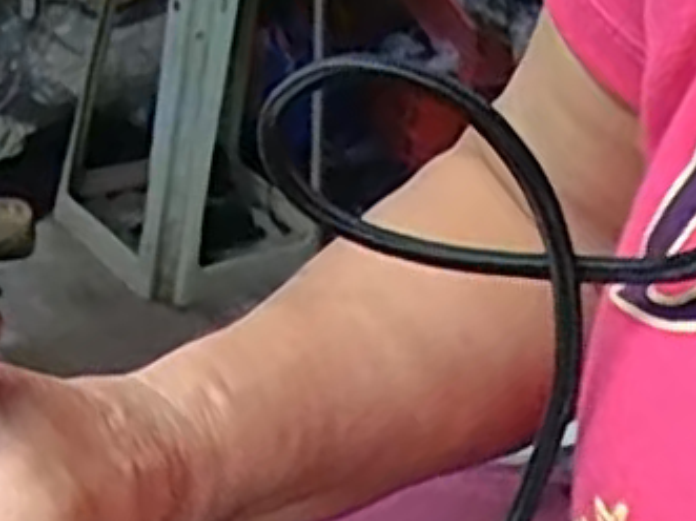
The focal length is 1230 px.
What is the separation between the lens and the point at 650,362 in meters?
0.23

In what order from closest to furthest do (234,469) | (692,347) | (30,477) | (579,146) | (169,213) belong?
(30,477), (692,347), (234,469), (579,146), (169,213)

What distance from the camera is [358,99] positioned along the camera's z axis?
2094 mm

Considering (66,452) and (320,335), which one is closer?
(66,452)

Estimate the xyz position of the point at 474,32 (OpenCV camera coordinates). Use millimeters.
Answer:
(197, -359, 1950)

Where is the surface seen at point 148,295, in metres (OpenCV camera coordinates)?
(-0.295, 0.051, 1.797)

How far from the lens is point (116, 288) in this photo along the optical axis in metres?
1.90

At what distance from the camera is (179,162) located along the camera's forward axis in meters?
1.71

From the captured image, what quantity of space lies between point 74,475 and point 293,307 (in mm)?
114

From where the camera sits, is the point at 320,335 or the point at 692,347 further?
the point at 320,335

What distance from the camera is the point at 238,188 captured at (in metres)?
2.00

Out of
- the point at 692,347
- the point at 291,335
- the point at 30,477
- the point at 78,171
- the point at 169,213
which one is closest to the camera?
the point at 30,477

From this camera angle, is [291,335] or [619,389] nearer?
[619,389]

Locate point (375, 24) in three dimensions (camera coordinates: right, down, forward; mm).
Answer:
(48, -426, 2216)

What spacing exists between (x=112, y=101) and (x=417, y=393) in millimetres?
1709

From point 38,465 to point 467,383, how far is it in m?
0.15

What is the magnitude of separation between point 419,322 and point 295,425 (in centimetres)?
5.6

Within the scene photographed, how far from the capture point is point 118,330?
6.218 feet

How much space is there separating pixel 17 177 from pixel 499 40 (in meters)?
0.79

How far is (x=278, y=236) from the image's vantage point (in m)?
1.98

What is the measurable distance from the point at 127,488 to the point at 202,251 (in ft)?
5.14

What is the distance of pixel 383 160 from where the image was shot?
7.021ft

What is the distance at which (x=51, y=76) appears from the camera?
2.00 m
